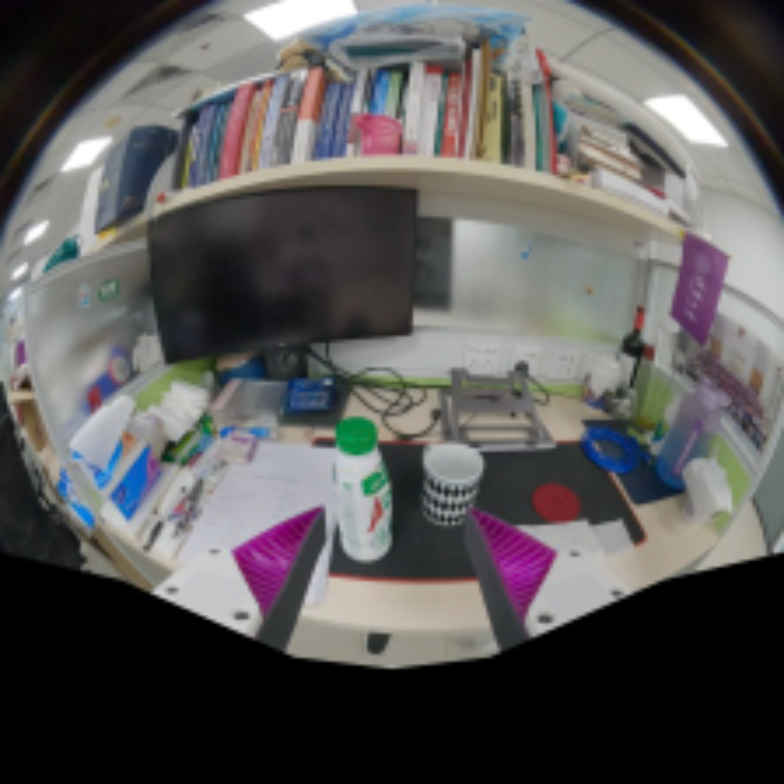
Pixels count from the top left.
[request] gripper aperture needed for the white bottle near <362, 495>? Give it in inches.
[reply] 2.2 in.
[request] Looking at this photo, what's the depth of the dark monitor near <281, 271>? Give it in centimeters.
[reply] 53.8 cm.
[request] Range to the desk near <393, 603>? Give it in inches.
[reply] 11.8 in.
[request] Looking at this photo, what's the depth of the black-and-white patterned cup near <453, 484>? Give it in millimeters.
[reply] 366 mm.
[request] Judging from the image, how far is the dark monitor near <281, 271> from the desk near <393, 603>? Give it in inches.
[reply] 23.0 in.
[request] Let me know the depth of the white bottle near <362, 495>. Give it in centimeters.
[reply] 28.9 cm.
